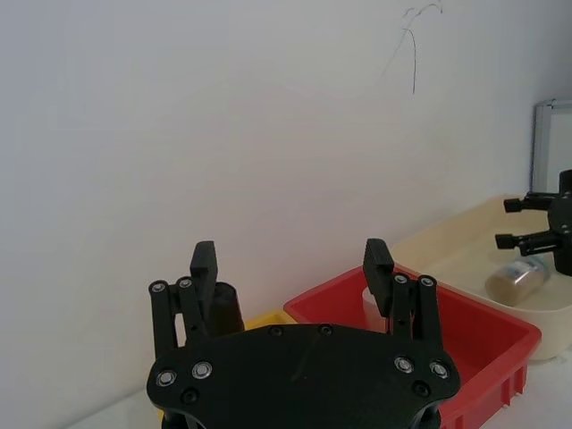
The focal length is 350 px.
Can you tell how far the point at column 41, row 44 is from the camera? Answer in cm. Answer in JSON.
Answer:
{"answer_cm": 33.5}
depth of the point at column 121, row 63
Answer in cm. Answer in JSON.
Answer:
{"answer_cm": 37.0}
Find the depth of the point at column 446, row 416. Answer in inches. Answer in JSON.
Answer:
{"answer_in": 11.0}
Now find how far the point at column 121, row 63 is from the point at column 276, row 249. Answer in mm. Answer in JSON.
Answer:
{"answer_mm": 299}
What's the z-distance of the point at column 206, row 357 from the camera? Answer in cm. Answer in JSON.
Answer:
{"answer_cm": 11.3}
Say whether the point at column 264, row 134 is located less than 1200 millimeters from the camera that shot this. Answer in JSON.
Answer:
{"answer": true}
